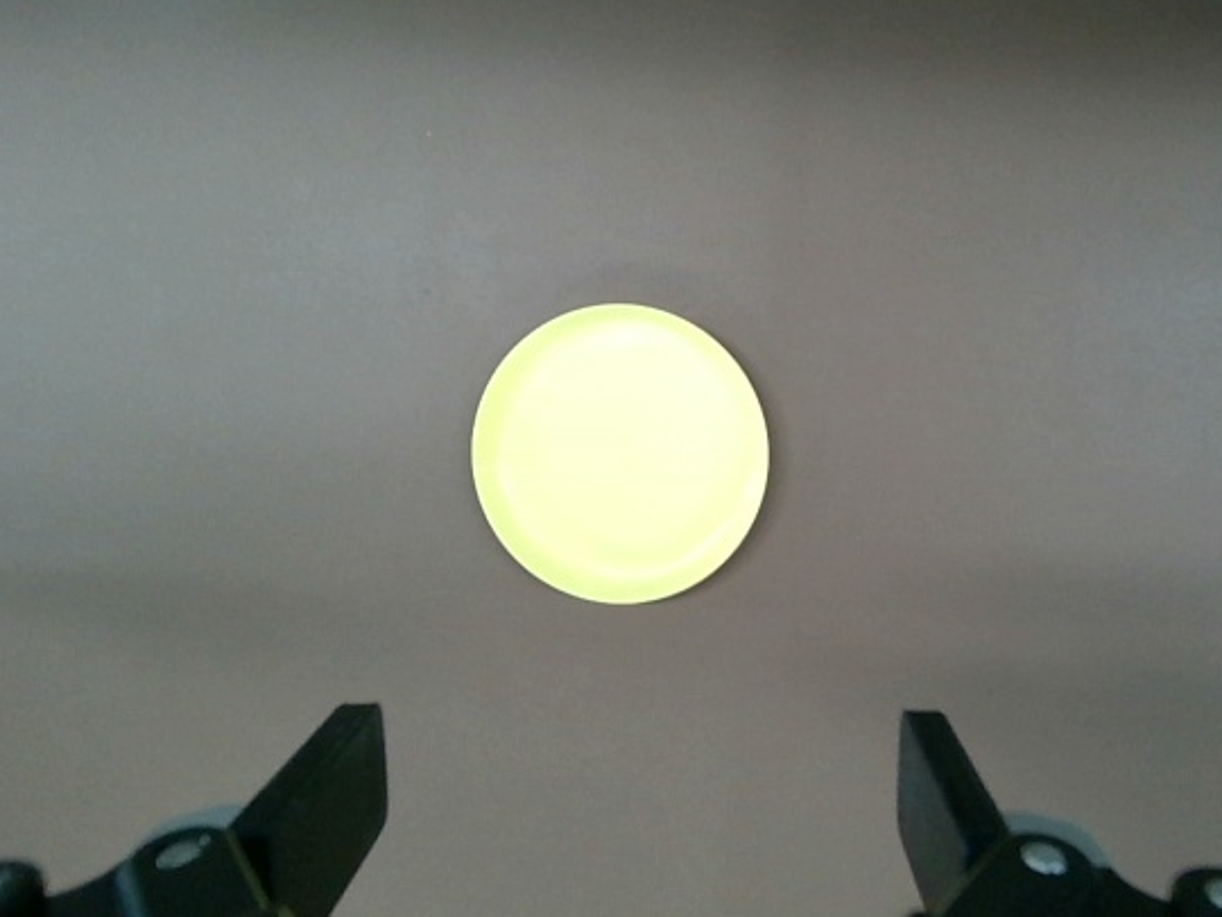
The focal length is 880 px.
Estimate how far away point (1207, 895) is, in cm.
9.7
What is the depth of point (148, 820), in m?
0.593
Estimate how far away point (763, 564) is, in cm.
55.4
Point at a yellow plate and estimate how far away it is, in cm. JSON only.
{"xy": [621, 438], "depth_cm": 55.5}
